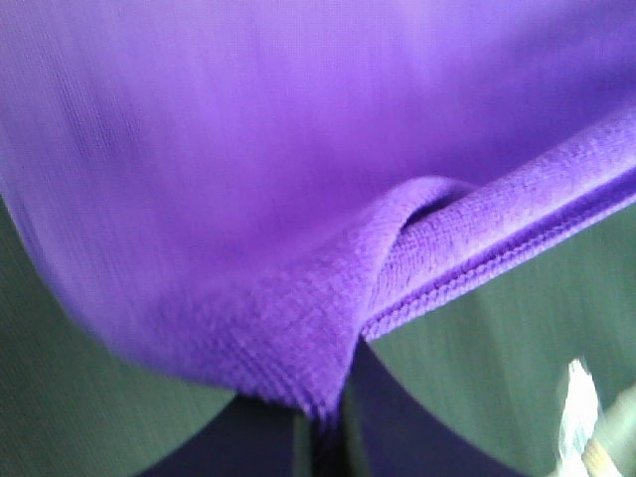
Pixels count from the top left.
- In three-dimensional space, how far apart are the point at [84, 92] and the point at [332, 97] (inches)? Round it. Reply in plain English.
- They're about 4 in apart.
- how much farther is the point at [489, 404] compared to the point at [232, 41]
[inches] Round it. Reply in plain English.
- Roughly 3 in farther from the camera.
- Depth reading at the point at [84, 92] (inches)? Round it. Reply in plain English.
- I'd say 7 in.
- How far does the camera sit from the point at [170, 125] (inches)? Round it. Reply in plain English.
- It's 7 in away.
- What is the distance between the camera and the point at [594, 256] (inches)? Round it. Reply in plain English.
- Maybe 12 in.
